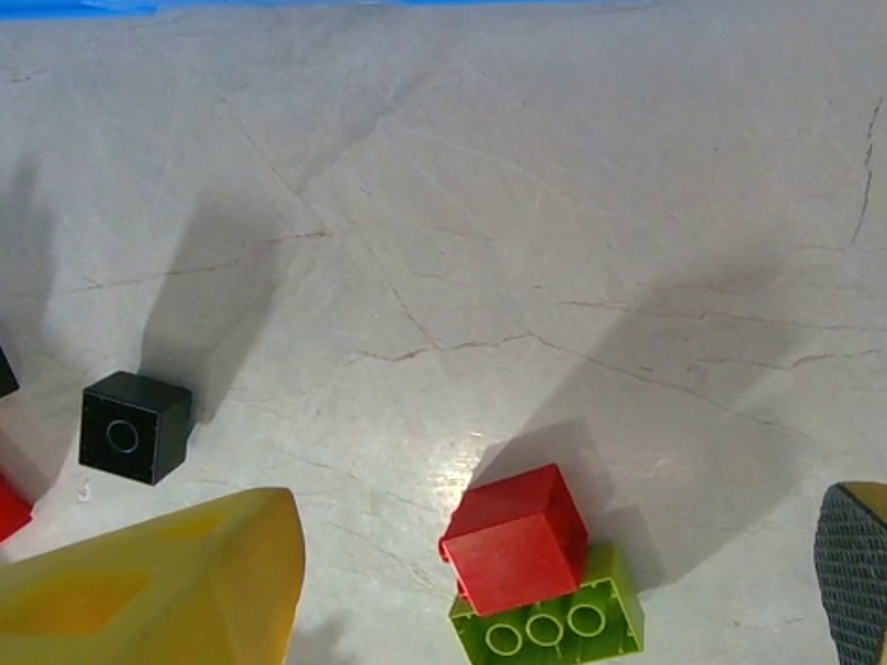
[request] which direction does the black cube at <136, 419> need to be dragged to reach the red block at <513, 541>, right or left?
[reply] Right.
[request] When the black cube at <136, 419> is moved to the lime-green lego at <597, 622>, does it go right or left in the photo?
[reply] Right.
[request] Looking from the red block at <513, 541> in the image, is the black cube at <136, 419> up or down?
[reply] Up.
